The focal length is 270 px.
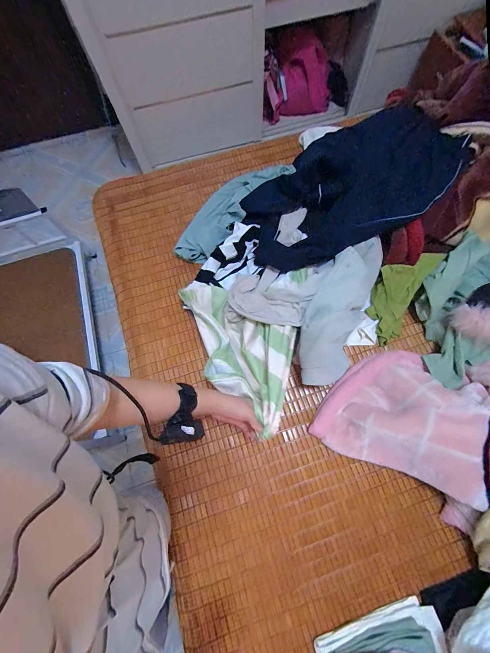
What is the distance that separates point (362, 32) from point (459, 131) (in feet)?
4.261

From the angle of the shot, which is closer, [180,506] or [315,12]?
[180,506]

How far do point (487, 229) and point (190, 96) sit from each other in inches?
56.81

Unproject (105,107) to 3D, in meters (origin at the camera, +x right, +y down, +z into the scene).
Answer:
(-0.861, -1.354, 1.673)

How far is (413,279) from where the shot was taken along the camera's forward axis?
746 mm

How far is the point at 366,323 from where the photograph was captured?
2.609 feet

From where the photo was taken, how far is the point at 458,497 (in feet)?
1.925

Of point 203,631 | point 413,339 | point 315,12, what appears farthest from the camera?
point 315,12

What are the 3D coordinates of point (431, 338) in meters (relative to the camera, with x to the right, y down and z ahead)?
(0.541, 0.034, 0.787)

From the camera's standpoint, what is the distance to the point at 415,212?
0.712 m

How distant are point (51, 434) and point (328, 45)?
2233 millimetres

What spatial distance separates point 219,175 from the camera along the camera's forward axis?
1.024 metres

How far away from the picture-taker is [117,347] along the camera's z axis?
4.497 feet

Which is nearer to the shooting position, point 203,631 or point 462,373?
point 203,631

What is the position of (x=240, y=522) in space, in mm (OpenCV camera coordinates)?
(-11, 476, 659)

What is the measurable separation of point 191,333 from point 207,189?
577mm

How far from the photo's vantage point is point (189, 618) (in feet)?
1.972

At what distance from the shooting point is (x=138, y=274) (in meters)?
0.900

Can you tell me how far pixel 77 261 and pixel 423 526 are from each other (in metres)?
1.738

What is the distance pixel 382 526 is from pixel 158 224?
1101mm

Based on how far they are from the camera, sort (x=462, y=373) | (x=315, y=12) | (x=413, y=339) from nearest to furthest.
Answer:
(x=462, y=373) → (x=413, y=339) → (x=315, y=12)

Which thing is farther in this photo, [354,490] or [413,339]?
[413,339]

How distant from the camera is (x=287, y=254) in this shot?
788 millimetres
